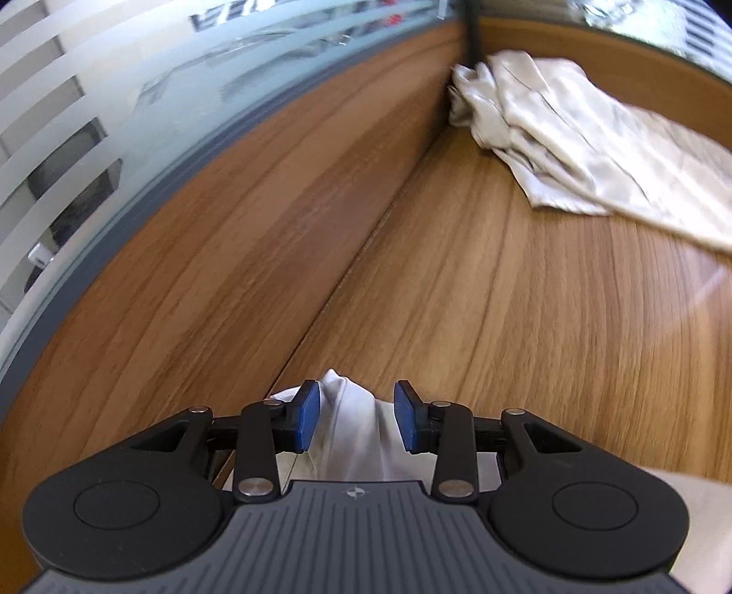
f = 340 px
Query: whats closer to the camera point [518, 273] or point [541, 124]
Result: Point [518, 273]
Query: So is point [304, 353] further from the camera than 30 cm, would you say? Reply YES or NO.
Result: NO
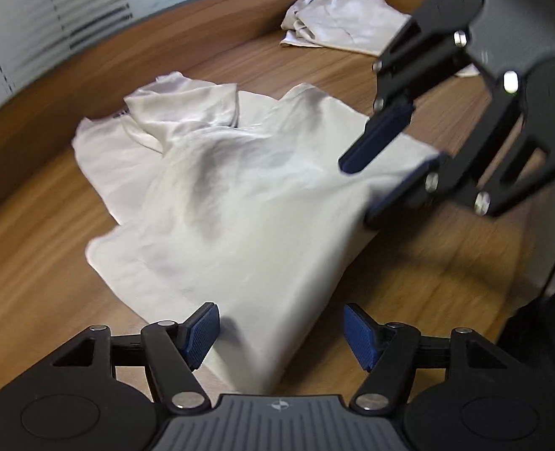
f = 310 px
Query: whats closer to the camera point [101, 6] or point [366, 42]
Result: Point [101, 6]
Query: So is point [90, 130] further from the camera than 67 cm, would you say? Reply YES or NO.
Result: NO
